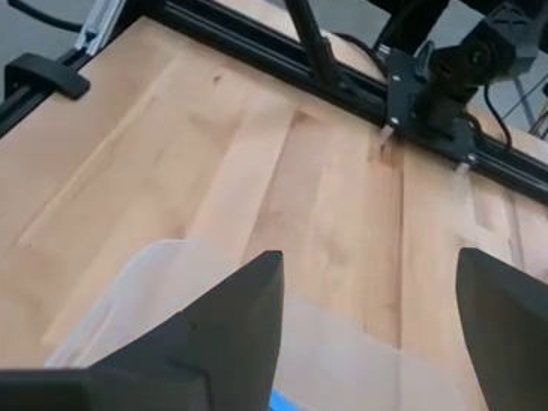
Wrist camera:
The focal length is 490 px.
Query: How far is point column 277, row 189 from me, looking through this camera? [m]
Result: 0.441
Query: Compared to point column 255, row 410, how much farther from the lens is point column 234, row 105? [m]
Result: 0.422
Query: How far does the camera sit from point column 328, row 170? [m]
Result: 0.489
